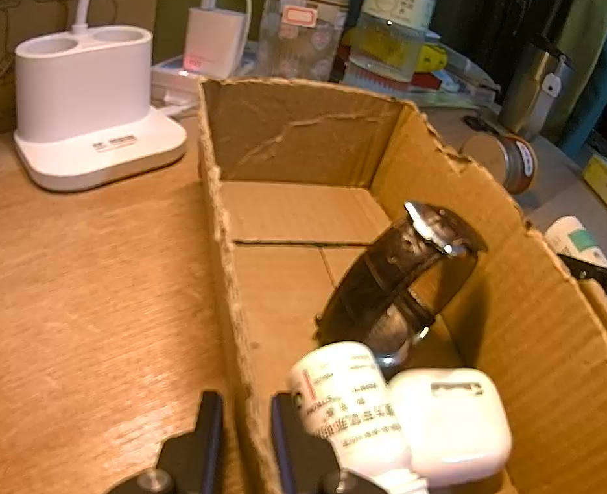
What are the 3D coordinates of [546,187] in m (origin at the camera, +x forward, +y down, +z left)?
(0.430, -0.085, -0.305)

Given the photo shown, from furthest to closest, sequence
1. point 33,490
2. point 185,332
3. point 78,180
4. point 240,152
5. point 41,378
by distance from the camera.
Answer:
point 240,152, point 78,180, point 185,332, point 41,378, point 33,490

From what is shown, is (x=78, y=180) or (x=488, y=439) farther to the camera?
(x=78, y=180)

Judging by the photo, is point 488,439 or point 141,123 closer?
point 488,439

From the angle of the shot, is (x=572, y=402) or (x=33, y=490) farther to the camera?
(x=572, y=402)

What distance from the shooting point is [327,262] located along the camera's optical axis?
7.76 inches

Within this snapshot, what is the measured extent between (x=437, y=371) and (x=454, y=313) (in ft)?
0.177

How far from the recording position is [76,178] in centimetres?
19.0

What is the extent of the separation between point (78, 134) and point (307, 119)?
14.0 centimetres

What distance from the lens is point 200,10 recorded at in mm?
277

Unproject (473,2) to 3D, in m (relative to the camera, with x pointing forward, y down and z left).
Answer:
(0.990, -0.771, -0.551)

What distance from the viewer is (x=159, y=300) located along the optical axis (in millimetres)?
157

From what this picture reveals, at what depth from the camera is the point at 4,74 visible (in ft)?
0.664

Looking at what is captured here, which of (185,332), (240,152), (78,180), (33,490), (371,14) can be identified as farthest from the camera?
(371,14)

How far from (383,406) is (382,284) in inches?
1.56

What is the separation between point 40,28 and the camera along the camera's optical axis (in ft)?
0.657

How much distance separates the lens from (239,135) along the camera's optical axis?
21.4 cm

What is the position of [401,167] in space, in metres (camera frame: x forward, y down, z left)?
(0.231, -0.048, -0.059)

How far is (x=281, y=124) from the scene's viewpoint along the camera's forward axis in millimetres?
217

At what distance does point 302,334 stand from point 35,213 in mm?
150

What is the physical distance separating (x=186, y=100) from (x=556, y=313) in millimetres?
299

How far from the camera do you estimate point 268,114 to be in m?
0.211

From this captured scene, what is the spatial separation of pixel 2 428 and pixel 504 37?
136.5 cm
